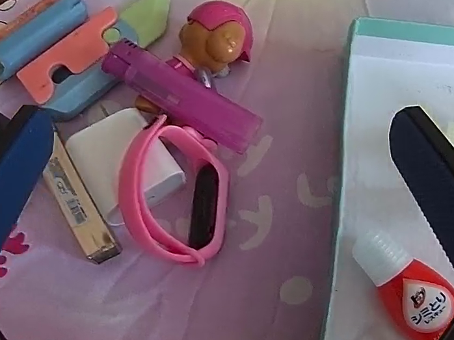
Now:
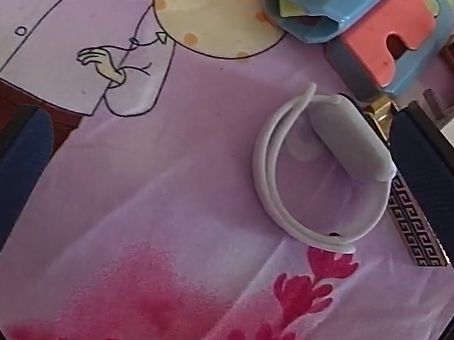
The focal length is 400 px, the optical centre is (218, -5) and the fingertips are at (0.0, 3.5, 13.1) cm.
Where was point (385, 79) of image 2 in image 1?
[42, 98]
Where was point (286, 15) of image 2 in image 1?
out of view
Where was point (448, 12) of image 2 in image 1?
[132, 36]
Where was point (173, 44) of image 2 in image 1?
out of view
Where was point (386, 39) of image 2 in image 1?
[51, 69]
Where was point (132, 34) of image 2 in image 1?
out of view
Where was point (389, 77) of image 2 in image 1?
[46, 96]
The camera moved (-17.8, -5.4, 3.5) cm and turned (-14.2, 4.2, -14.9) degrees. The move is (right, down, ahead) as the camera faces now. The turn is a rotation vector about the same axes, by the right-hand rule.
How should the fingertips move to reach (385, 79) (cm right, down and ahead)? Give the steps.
In image 1: (42, 98)
Lens distortion: too large to triangulate
Estimated depth: about 15.1 cm
Right of the camera: about 6.8 cm
Down from the camera: about 3.4 cm
Offset = (right, down, depth) - fingertips = (6.8, 3.4, 15.1) - (0.0, 3.5, 13.1) = (6.8, -0.1, 2.0) cm
If I closed now, would that point be between the fingertips? no
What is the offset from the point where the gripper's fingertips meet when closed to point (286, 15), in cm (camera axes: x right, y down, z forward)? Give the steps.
In image 1: out of view, so can't triangulate
Estimated depth: about 16.0 cm
Right of the camera = (x - centre x) * depth / focal length = (286 - 218) * 16.0 / 400 = 2.7 cm
Down from the camera = (y - centre y) * depth / focal length = (15 - (-5)) * 16.0 / 400 = 0.8 cm
Offset = (right, down, depth) - fingertips = (2.7, 0.8, 16.0) - (0.0, 3.5, 13.1) = (2.7, -2.7, 2.9) cm
If I closed now, would that point be between the fingertips? no
